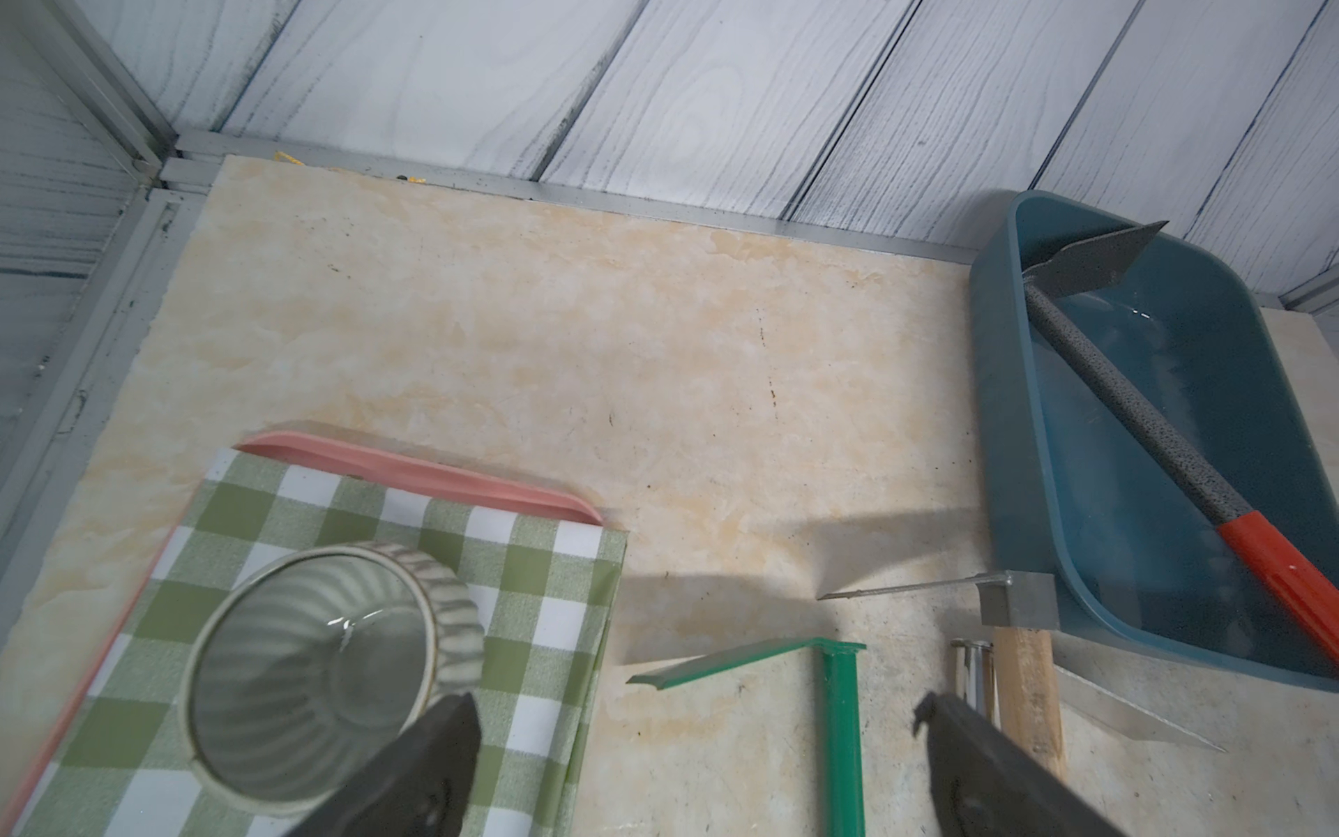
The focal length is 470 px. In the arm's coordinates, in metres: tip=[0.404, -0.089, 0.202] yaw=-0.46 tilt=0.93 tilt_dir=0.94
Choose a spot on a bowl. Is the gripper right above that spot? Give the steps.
Bowl: at (346, 635)
Where the gripper would land: (610, 686)
Offset right in the picture ≈ -0.137 m
Offset up in the picture ≈ 0.022 m
Picture right, in the arm's axes = (cos(yaw), sin(yaw)) = (cos(-0.46), sin(-0.46)) = (0.896, -0.444)
Picture up, in the arm's axes = (-sin(yaw), cos(yaw)) = (0.444, 0.896)
Move = offset right × picture right + offset up × picture up = -0.137 × (0.896, -0.444) + 0.022 × (0.444, 0.896) = (-0.113, 0.081) m
Goal = tip + move = (0.404, -0.089) + (-0.113, 0.081) = (0.291, -0.008) m
Length of the move = √((-0.113)² + 0.081²) = 0.139 m
Lined up (within 0.02 m)? 0.139 ≥ 0.02, so no
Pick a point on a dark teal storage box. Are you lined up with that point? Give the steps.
Dark teal storage box: at (1095, 518)
Where the gripper would land: (610, 686)
Offset right in the picture ≈ 0.377 m
Offset up in the picture ≈ 0.112 m
Picture right, in the arm's axes = (cos(yaw), sin(yaw)) = (cos(-0.46), sin(-0.46)) = (0.896, -0.444)
Picture up, in the arm's axes = (-sin(yaw), cos(yaw)) = (0.444, 0.896)
Move = offset right × picture right + offset up × picture up = 0.377 × (0.896, -0.444) + 0.112 × (0.444, 0.896) = (0.388, -0.067) m
Goal = tip + move = (0.404, -0.089) + (0.388, -0.067) = (0.792, -0.156) m
Length of the move = √(0.388² + (-0.067)²) = 0.394 m
Lined up (within 0.02 m)? 0.394 ≥ 0.02, so no
